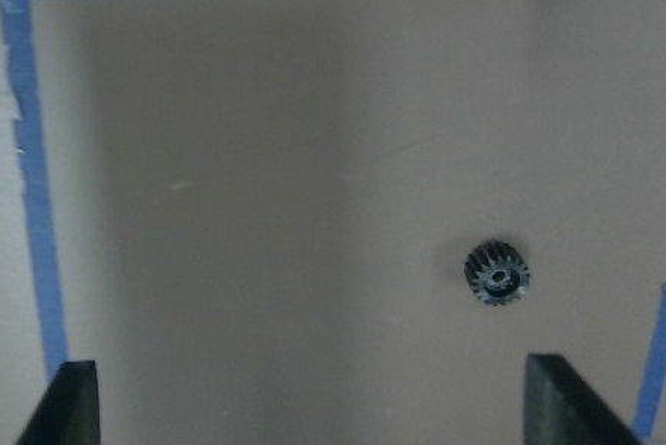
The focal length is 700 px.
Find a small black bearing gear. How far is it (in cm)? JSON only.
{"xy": [497, 273], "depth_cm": 26.3}
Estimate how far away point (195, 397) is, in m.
0.285
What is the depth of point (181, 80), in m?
0.238
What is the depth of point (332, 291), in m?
0.269
